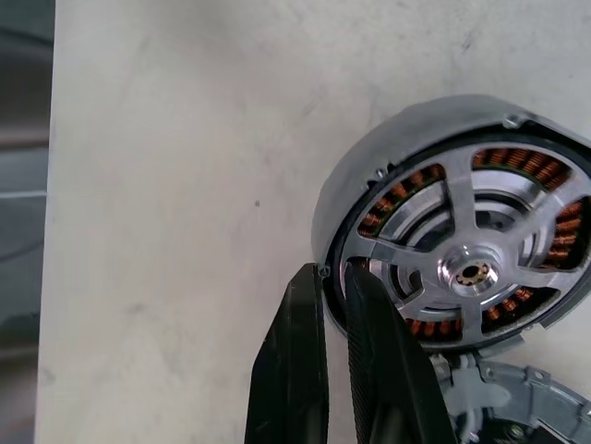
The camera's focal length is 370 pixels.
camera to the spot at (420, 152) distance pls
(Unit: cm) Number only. 8.5
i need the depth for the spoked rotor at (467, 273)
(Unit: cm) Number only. 10.0
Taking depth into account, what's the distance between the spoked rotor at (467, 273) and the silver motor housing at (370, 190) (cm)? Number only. 3.8
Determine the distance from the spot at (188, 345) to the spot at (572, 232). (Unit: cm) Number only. 13.1
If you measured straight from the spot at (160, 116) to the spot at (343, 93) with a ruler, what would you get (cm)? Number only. 6.9
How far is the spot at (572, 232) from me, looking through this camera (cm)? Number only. 9.8
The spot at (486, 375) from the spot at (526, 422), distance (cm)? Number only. 1.7
